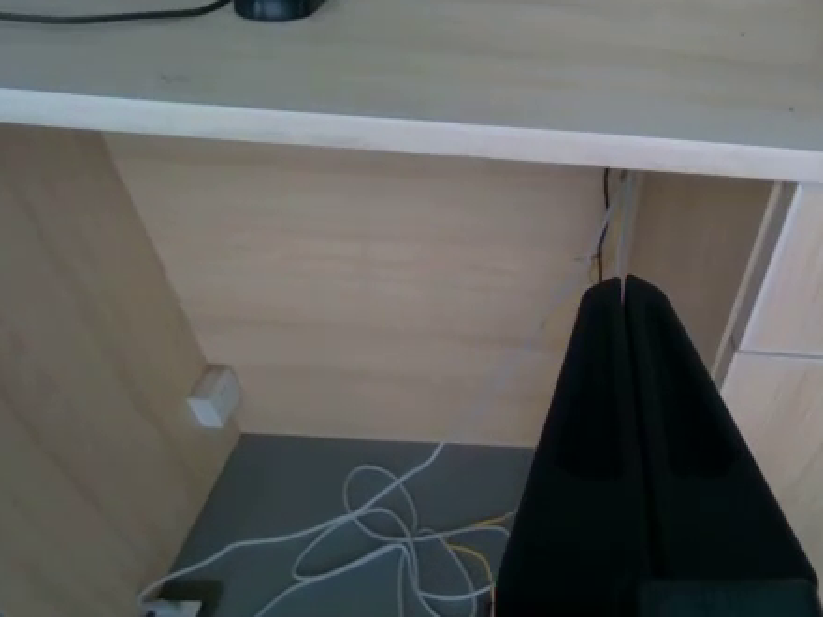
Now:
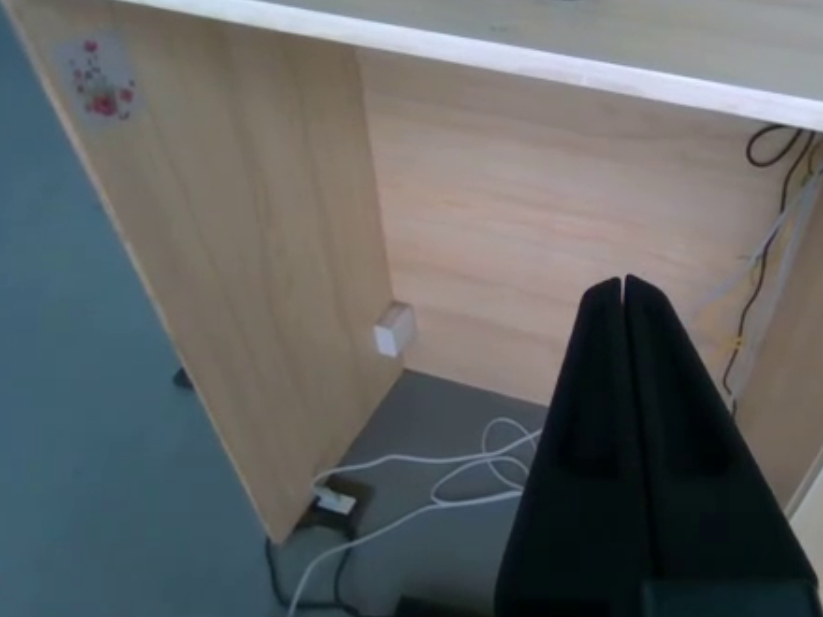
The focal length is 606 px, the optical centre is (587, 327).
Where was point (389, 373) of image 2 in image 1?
[222, 443]
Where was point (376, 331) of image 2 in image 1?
[192, 404]
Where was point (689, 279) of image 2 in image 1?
[528, 290]
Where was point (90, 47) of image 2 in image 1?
out of view
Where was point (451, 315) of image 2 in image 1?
[280, 367]
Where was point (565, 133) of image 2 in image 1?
[362, 155]
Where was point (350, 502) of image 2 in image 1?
[194, 606]
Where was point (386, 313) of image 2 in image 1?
[200, 381]
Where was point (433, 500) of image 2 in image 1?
[295, 578]
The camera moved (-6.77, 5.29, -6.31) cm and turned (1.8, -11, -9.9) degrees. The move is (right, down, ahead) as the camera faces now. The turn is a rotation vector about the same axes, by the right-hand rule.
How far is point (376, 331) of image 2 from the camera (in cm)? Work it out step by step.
Match in image 1: (192, 404)
Lens distortion: too large to triangulate
Estimated depth: about 115.1 cm
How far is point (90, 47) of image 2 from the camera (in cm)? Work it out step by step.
Match in image 1: out of view, so can't triangulate
Estimated depth: about 50.1 cm
